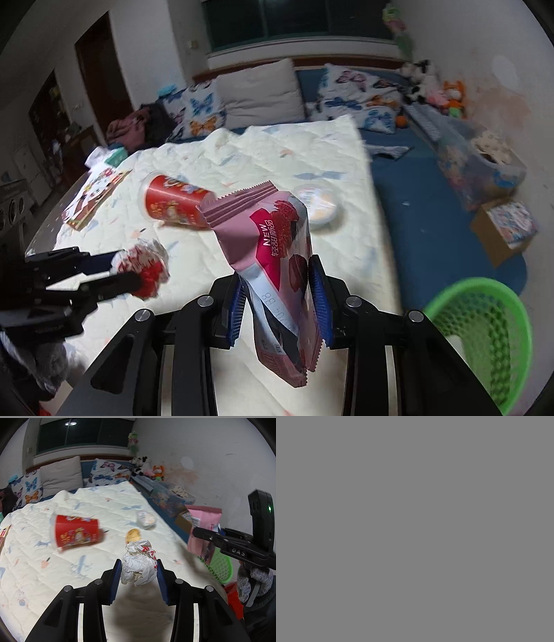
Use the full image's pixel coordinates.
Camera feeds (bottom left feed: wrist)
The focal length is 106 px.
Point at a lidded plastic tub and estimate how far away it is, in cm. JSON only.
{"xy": [146, 519], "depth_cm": 33.2}
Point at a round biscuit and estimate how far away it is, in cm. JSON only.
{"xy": [133, 535], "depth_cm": 27.8}
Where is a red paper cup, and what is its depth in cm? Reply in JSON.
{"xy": [77, 532], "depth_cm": 20.3}
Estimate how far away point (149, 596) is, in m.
0.19
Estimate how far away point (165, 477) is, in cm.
127.1
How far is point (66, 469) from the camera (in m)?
0.94
